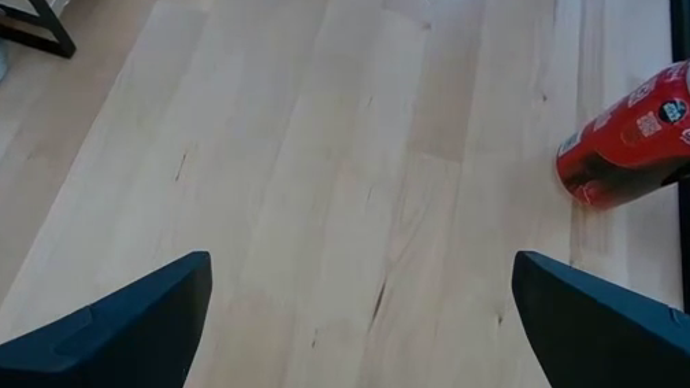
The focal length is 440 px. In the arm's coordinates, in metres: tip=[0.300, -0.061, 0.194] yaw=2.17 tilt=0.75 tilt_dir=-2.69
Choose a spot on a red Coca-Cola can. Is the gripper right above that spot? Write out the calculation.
Red Coca-Cola can: pixel (675, 128)
Spot straight below the gripper: (291, 335)
Error right in the image ≈ 0.214 m
Error up in the image ≈ 0.107 m
Image right, in the arm's axes = (cos(yaw), sin(yaw)) = (cos(2.17), sin(2.17)) = (-0.564, 0.826)
Image up, in the arm's axes = (-sin(yaw), cos(yaw)) = (-0.826, -0.564)
Move = error right * image right + error up * image up = 0.214 * (-0.564, 0.826) + 0.107 * (-0.826, -0.564) = (-0.209, 0.116) m
Target = tip + move = (0.300, -0.061) + (-0.209, 0.116) = (0.091, 0.055) m
Length of the move = sqrt((-0.209)^2 + 0.116^2) = 0.239 m
Lined up (within 0.02 m)? 0.239 >= 0.02, so no
